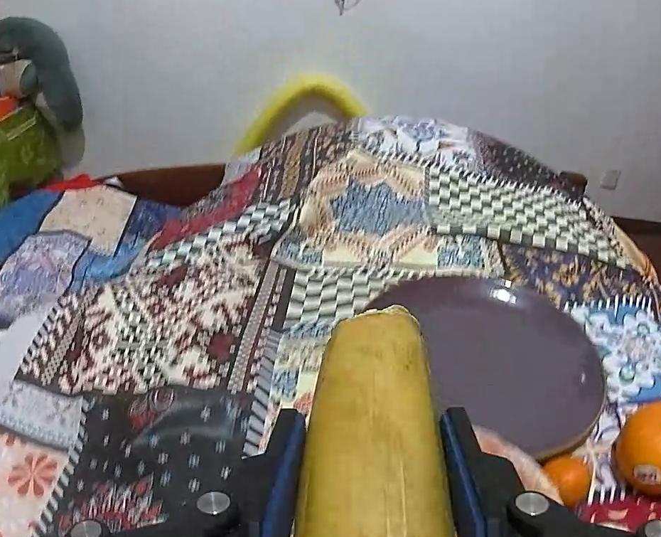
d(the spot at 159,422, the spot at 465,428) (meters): 0.213
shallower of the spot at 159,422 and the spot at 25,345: spot at 159,422
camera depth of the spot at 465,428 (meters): 0.098
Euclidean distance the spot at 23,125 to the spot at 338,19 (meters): 1.120
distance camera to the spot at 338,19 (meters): 1.268
